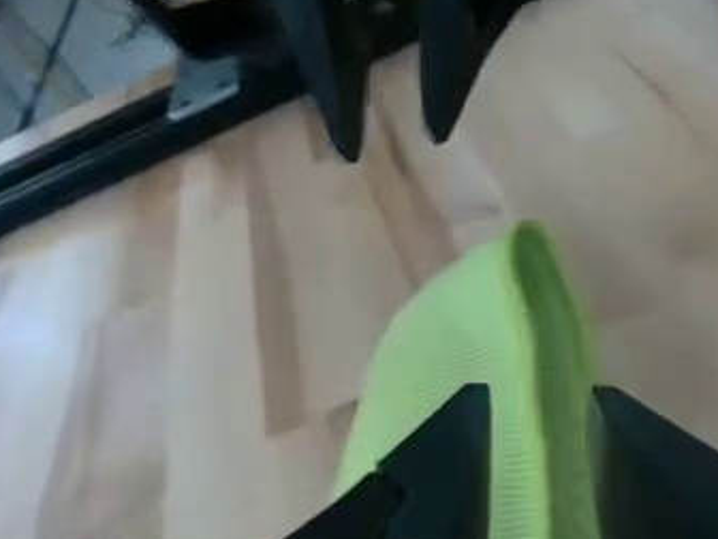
[request] Along the viewing direction, how far away is point x=257, y=309? (in m) Roughly is fine. Format: JSON
[reply] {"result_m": 0.35}
[request] So how far away from us is point x=169, y=381 in this picture? (in m) Roughly is fine. Format: JSON
[reply] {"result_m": 0.34}
[request] is point x=257, y=458 closer than 0.38 meters to the camera
Format: JSON
[reply] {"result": true}
[request] Depth of point x=283, y=262 from the viewer? (in m) Roughly is fine. Format: JSON
[reply] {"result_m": 0.37}
[request] How far back from the lens is point x=18, y=208? (in m) Roughly is fine. Format: JSON
[reply] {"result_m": 0.54}
[request] Range to point x=105, y=390? (in m) Roughly is fine. Format: JSON
[reply] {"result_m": 0.36}
[request] Let me know the depth of point x=449, y=26. (in m) Roughly is fine. Format: JSON
[reply] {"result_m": 0.19}
